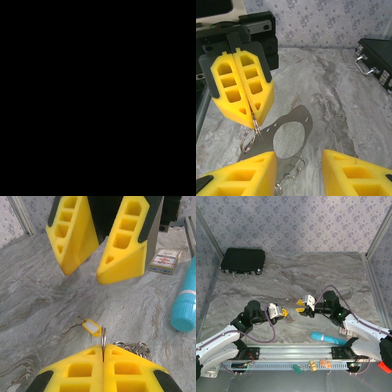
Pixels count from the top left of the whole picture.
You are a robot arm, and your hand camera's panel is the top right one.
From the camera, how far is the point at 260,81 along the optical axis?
137mm

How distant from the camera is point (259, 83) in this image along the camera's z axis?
13.8 cm

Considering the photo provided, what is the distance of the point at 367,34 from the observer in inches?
28.51

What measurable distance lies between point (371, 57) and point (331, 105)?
0.280 meters

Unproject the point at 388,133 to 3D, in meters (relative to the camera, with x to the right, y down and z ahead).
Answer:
(0.216, 0.082, 0.356)

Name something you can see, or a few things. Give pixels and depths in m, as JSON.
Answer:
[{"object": "flat metal plate", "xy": [303, 122], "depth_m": 0.361}]

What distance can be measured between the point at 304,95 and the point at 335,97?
3.43 inches

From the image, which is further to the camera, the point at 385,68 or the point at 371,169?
the point at 385,68

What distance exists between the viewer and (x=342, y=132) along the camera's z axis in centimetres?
34.8

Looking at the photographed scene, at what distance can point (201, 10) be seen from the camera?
0.398 feet

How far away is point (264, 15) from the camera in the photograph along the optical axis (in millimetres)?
160

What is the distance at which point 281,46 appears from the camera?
2.282ft

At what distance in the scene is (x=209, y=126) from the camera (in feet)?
1.084

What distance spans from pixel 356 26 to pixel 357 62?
207mm

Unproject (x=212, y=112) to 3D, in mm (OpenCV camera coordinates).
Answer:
(-182, 32, 360)

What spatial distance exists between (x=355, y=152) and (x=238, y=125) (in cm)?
24.8

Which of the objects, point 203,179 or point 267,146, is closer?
point 203,179

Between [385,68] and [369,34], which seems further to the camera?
[369,34]
